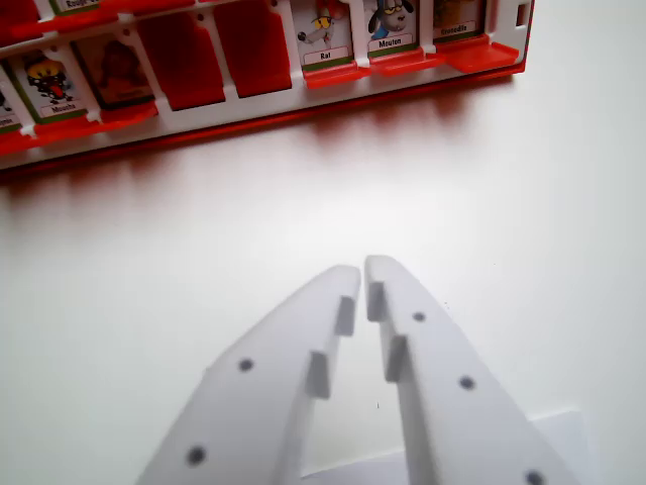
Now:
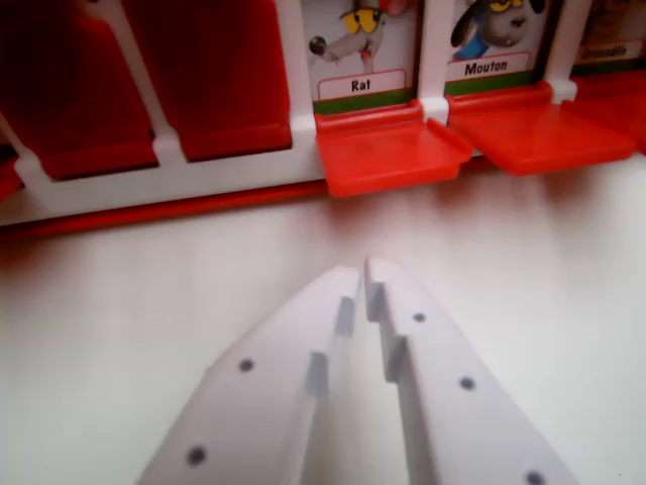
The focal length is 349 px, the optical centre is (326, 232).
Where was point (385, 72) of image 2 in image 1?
[336, 48]
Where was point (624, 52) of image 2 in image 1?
[465, 28]
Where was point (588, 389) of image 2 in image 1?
[467, 217]
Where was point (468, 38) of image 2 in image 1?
[377, 28]
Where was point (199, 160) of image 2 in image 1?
[245, 96]
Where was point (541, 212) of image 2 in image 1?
[435, 124]
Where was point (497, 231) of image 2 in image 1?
[410, 136]
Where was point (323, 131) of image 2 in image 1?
[307, 78]
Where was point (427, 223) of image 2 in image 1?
[370, 134]
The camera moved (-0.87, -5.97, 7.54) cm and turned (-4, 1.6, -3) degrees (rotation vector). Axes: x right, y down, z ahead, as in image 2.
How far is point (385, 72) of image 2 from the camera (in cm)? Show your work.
Same point in image 1: (336, 48)
Lens distortion: small
With the camera's turn undone = (336, 48) rotated by (4, -1.6, 3) degrees = (337, 16)
Disparity in y = 16 − 72 = -56 px
Pixels from centre = 16 − 232 = -216 px
Depth = (focal length × move down − pixels from centre × move ahead) ÷ disparity = (349 × (-5.97) − (-216) × 7.54) ÷ (-56) = (-2083.53 − (-1628.64)) ÷ (-56) = -454.89 ÷ (-56) = 8.1 cm
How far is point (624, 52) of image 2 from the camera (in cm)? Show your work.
Same point in image 1: (465, 28)
Lens distortion: small
With the camera's turn undone = (465, 28) rotated by (4, -1.6, 3) degrees = (471, 4)
Disparity in x = 471 − 624 = -153 px
Pixels from centre = 471 − 326 = 145 px
Depth = (focal length × move right − pixels from centre × move ahead) ÷ disparity = (349 × (-0.87) − 145 × 7.54) ÷ (-153) = (-303.63 − 1093.3) ÷ (-153) = -1396.93 ÷ (-153) = 9.1 cm
